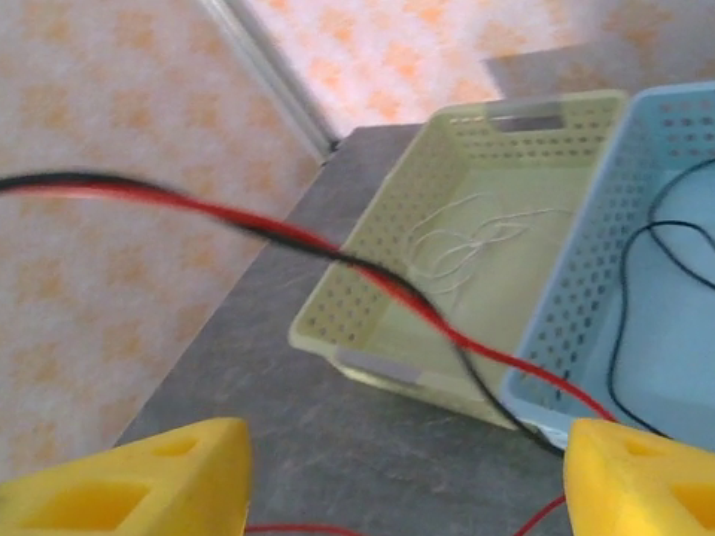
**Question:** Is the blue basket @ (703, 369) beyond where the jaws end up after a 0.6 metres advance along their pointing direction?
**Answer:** No

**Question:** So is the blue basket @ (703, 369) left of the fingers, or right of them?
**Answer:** Right

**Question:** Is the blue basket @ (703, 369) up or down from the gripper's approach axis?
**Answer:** Down

